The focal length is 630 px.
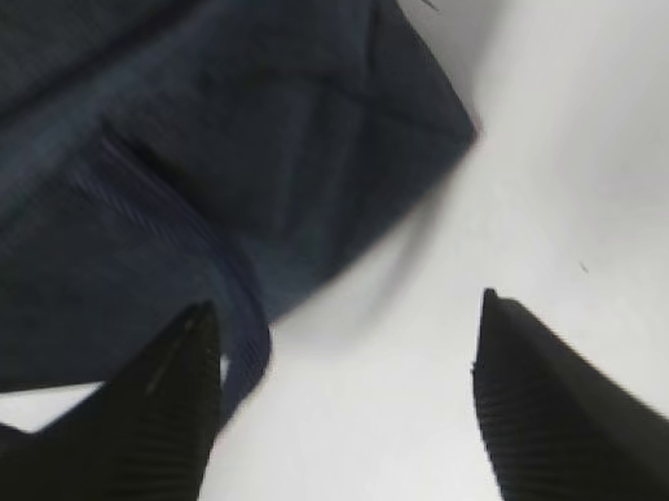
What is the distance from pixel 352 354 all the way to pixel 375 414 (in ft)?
0.107

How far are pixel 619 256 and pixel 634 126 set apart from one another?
0.057m

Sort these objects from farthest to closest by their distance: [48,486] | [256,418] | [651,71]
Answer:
[256,418] → [651,71] → [48,486]

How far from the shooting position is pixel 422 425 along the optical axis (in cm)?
32.1

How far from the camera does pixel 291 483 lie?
35.6 centimetres

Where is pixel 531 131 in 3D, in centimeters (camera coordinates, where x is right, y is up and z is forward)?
(9.2, 5.6, 29.2)

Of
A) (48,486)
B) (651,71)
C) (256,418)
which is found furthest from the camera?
(256,418)

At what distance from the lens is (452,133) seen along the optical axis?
285 mm

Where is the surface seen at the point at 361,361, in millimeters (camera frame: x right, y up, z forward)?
(14, -58, 334)

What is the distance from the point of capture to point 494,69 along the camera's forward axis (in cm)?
30.0

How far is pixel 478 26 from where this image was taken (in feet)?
0.996

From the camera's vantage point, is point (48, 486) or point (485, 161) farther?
point (485, 161)

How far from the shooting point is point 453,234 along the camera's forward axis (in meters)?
0.310

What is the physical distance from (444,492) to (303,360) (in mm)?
97

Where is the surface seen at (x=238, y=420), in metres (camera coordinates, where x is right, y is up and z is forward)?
(-0.055, -0.097, 0.373)

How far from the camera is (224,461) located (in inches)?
14.83

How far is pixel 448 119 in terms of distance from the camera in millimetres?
280

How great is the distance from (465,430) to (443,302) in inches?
2.43

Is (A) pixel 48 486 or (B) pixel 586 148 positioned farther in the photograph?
(B) pixel 586 148

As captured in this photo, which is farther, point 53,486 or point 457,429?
point 457,429

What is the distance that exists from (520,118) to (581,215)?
0.053 m

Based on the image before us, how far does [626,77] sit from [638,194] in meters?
0.052

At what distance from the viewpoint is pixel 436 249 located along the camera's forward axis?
1.030ft
